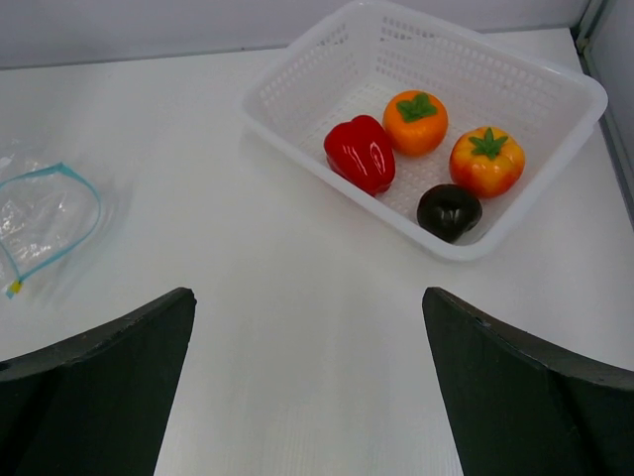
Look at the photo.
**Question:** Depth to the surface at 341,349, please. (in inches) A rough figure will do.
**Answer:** 16

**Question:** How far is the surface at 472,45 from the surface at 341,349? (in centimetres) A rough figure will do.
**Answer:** 39

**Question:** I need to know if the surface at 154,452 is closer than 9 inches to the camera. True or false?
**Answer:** True

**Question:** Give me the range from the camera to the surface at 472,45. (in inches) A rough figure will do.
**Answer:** 18

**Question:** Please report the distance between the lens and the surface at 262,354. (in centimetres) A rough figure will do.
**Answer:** 42

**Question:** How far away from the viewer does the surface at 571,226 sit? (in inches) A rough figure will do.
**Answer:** 17

